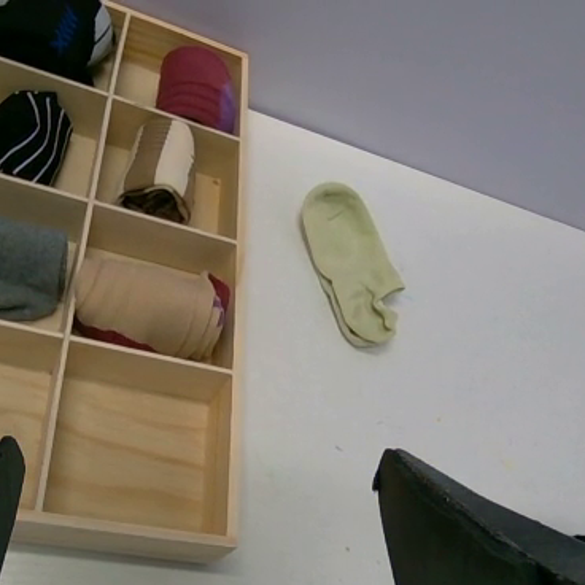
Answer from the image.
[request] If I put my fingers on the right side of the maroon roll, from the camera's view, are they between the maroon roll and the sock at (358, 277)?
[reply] yes
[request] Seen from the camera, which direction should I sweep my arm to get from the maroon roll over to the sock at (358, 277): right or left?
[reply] right
